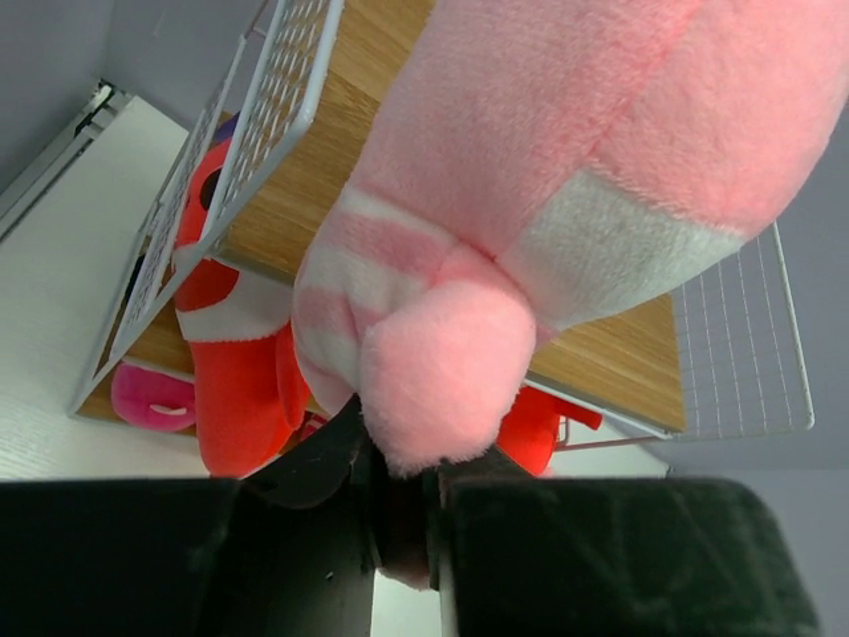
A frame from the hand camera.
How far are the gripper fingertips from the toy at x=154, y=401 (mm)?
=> 365 mm.
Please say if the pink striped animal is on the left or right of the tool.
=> Right.
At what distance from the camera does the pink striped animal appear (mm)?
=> 83 mm.
